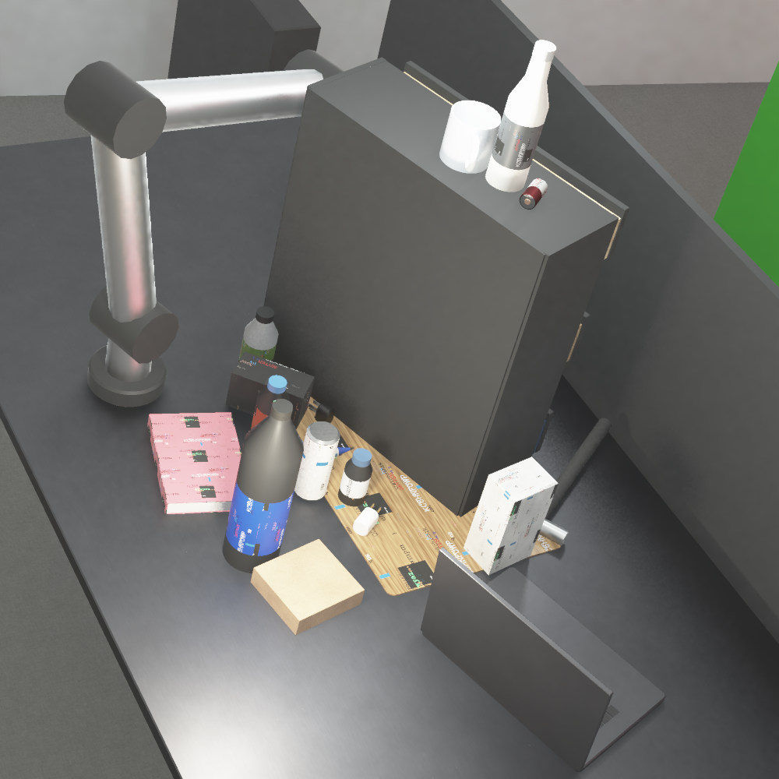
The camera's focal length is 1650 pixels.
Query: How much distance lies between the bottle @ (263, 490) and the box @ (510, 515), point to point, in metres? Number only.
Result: 0.39
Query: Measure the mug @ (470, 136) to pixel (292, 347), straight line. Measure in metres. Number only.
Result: 0.58
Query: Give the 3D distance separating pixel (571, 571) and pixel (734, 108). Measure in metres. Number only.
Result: 3.47
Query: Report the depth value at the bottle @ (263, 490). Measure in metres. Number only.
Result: 2.40
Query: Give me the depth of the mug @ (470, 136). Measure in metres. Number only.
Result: 2.41
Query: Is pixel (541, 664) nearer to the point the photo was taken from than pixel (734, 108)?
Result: yes
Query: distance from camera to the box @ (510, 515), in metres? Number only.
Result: 2.52
